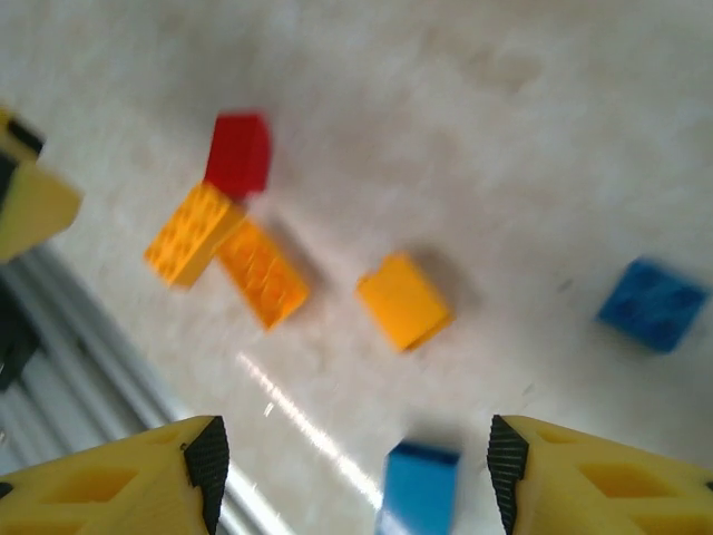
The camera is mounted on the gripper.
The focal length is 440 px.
Question: If you numbered the red lego seen at (241, 147) and the blue lego seen at (654, 303) from left to right, which would get number 1: the red lego seen at (241, 147) or the blue lego seen at (654, 303)? Return JSON.
Answer: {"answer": "the red lego"}

Question: After turning the image a quarter turn counterclockwise, would the red lego seen at (241, 147) sit above or below the blue lego seen at (654, 303)? Return JSON.
Answer: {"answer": "below"}

Question: Once the picture is rotated 180 degrees, which would have the smaller top-origin y pixel value, the red lego seen at (241, 147) or the blue lego seen at (654, 303)? Return JSON.
Answer: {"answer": "the blue lego"}

